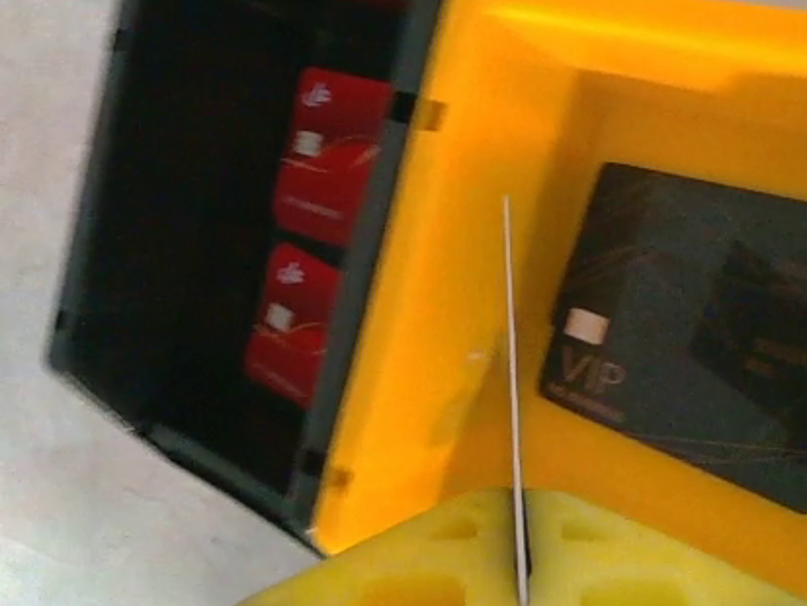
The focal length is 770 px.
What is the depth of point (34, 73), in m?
0.389
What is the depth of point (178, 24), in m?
0.239
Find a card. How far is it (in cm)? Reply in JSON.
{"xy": [722, 313], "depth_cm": 21.4}
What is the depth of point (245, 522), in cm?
30.6
